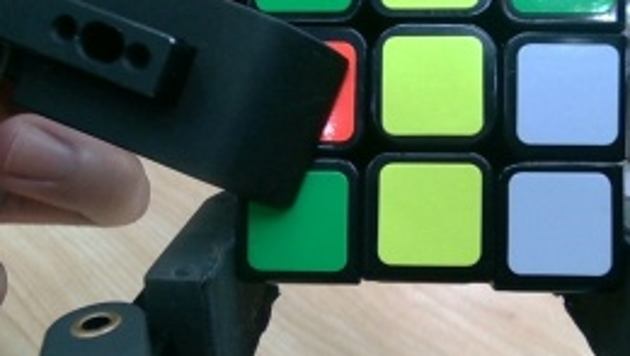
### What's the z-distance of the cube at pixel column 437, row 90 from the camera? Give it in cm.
7.0

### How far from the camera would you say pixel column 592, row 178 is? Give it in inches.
2.7

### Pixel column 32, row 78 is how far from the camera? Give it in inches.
2.7

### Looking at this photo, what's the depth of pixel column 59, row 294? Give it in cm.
26.8

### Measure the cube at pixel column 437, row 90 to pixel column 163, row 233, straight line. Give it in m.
0.283

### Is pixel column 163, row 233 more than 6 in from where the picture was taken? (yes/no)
Yes.

